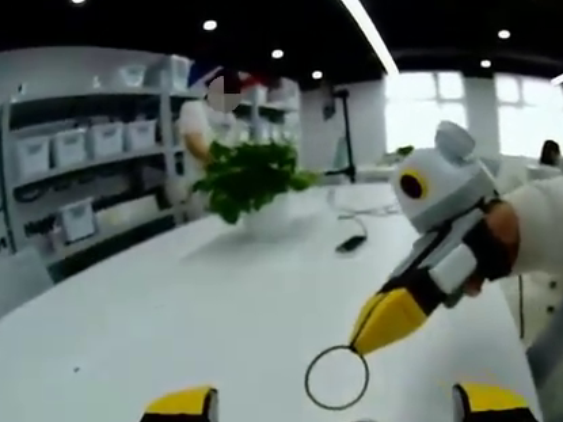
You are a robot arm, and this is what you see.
- straight-line distance pixel column 118, row 369 to pixel column 391, row 111 (mm): 5323
- straight-line distance pixel column 106, row 167 to pixel column 460, row 358 (mm): 2625
- straight-line distance pixel column 244, row 398 to pixel column 297, row 391 (mm): 58
